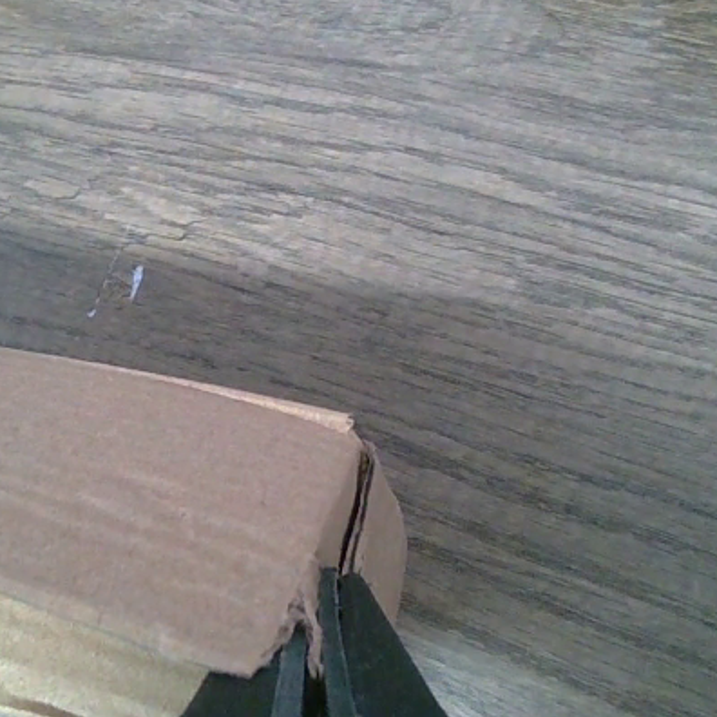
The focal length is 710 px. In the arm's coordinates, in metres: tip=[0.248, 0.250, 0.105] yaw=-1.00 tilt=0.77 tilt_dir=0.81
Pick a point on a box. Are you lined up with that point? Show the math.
Box: pixel (46, 538)
Where the gripper would land if it went straight down: (310, 617)
Offset right in the image ~ -0.025 m
Offset up in the image ~ 0.009 m
Image right, in the arm's axes = (cos(yaw), sin(yaw)) = (cos(-1.00), sin(-1.00)) = (0.540, -0.841)
Image up, in the arm's axes = (-sin(yaw), cos(yaw)) = (0.841, 0.540)
Move = offset right * image right + offset up * image up = -0.025 * (0.540, -0.841) + 0.009 * (0.841, 0.540) = (-0.006, 0.026) m
New position = tip + move = (0.248, 0.250) + (-0.006, 0.026) = (0.242, 0.276) m
Distance to move = sqrt((-0.006)**2 + 0.026**2) = 0.027 m
Lined up (within 0.02 m)? 0.027 >= 0.02, so no
